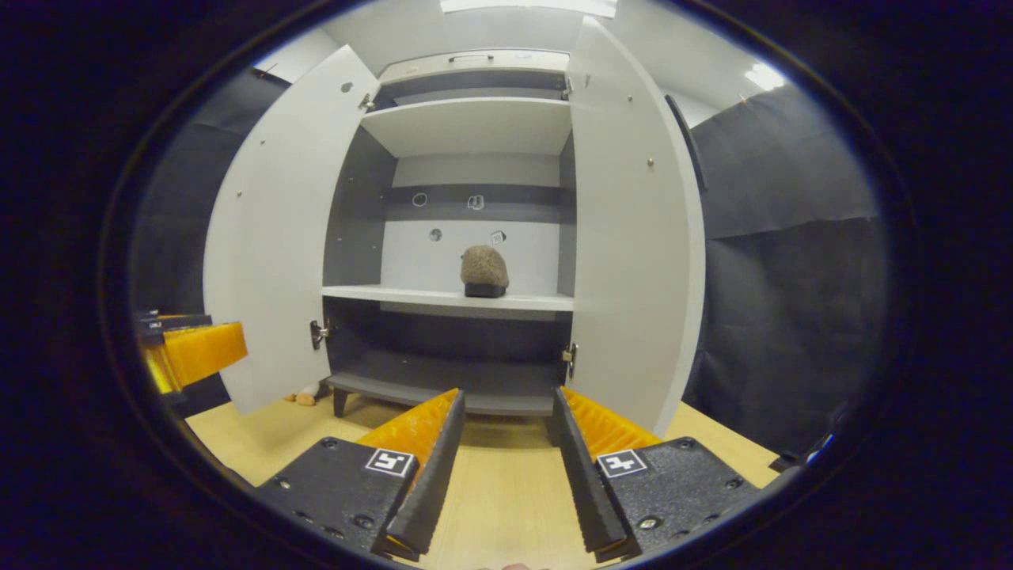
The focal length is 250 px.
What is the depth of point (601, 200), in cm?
27.1
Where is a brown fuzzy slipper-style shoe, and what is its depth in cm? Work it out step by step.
Location: (483, 266)
Edges: (460, 271), (506, 271)
Size in pixels = 506 - 460 = 46 px
Actual size ~ 6.9 cm
Distance = focal length * actual size / size in pixels = 250 * 6.9 / 46 = 37.5 cm
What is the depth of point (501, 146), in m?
0.60
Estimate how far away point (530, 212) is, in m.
0.64
